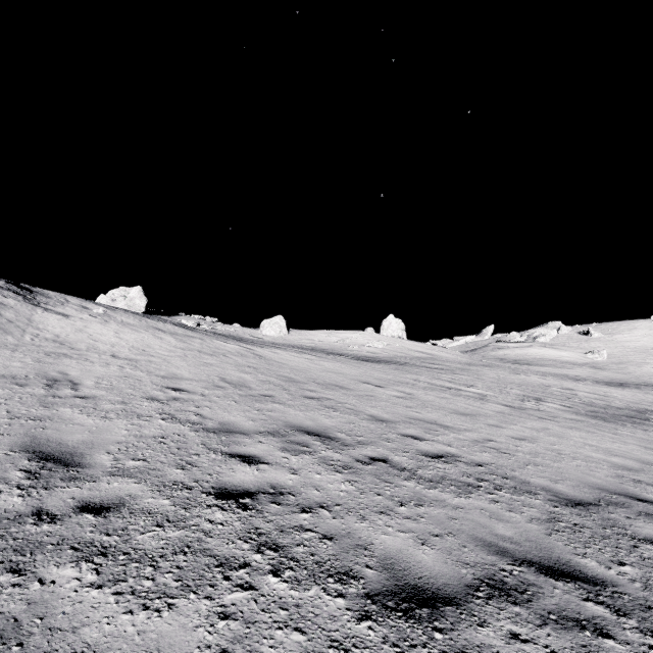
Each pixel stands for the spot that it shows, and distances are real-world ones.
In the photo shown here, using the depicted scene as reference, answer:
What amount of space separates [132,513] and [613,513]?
22.0 ft

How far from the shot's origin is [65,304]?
16125 mm

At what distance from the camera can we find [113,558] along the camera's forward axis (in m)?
2.65

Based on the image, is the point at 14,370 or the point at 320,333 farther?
the point at 320,333

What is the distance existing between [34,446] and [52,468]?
0.76 metres

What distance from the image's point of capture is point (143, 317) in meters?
18.6

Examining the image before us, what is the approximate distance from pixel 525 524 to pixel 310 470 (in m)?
2.92

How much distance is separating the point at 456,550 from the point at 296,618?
6.42ft

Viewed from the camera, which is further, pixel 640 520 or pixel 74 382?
pixel 74 382

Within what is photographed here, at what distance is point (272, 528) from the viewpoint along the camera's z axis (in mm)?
3377

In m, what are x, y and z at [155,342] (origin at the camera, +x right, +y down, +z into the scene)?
(-7.08, 0.66, 13.53)

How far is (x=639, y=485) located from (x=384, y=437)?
5207 mm

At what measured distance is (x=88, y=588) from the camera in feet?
7.68

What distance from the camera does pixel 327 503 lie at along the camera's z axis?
4.04m

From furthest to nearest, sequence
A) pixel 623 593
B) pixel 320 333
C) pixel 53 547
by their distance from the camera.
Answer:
pixel 320 333, pixel 623 593, pixel 53 547

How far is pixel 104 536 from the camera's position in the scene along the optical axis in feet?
9.48

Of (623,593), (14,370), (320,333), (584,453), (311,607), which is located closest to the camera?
(311,607)

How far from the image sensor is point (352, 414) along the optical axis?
858cm

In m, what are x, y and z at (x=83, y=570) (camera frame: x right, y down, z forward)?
(-1.85, 1.86, 2.49)

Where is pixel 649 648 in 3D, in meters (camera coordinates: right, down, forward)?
(2.50, 2.49, 2.53)

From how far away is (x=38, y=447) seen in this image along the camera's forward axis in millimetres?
4242

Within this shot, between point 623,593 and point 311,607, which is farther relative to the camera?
point 623,593

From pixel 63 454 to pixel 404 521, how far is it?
14.2 ft
